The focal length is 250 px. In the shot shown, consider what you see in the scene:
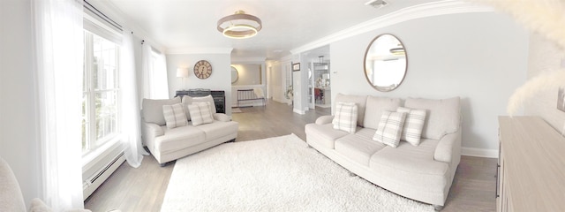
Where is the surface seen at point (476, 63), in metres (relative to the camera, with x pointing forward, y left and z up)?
(3.30, -2.56, 0.57)

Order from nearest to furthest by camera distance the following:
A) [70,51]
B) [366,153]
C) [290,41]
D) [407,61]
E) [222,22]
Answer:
1. [70,51]
2. [366,153]
3. [222,22]
4. [407,61]
5. [290,41]

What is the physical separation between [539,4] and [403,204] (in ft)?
7.50

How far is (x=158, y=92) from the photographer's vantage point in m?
6.05

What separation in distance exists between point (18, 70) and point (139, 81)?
2747 mm

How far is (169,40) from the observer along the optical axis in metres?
5.47

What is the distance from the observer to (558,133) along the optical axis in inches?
54.9

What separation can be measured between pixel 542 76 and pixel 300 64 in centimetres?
755

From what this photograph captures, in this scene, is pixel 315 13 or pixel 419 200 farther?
pixel 315 13

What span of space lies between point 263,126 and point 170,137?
278cm

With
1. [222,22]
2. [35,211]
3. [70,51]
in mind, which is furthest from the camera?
[222,22]

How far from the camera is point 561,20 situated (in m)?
0.33

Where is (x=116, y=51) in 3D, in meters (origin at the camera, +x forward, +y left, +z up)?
(3.55, 2.37, 0.77)

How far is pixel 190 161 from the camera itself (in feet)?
11.5

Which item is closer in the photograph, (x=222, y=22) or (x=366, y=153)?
(x=366, y=153)

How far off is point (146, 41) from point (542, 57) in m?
5.62

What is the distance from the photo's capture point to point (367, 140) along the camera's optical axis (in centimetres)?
308

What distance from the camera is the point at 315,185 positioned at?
2.65 m

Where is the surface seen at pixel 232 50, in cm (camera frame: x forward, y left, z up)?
(757, 151, 167)

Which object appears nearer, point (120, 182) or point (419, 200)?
point (419, 200)

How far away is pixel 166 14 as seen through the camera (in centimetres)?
352

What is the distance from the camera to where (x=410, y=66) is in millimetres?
3865

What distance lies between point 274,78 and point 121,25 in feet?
29.2
